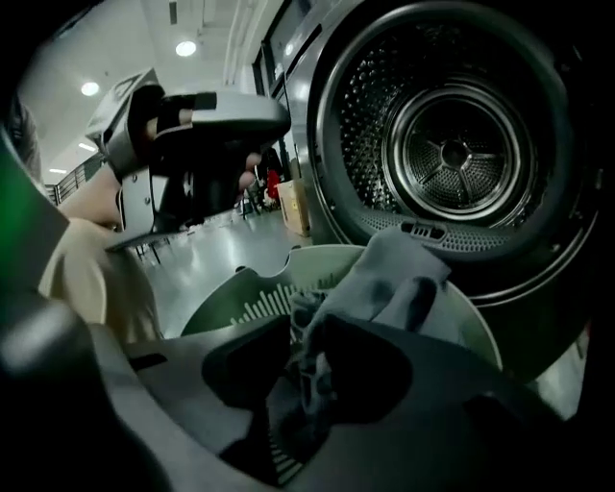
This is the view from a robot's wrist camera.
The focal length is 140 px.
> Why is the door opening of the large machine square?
It isn't square; it's round.
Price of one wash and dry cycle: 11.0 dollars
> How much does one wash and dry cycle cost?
One wash and dry cycle costs 11.0 dollars.
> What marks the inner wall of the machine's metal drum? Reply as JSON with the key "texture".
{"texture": "small round holes"}
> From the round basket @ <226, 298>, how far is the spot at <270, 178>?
301.0 centimetres.
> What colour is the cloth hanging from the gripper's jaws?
The cloth is grey.
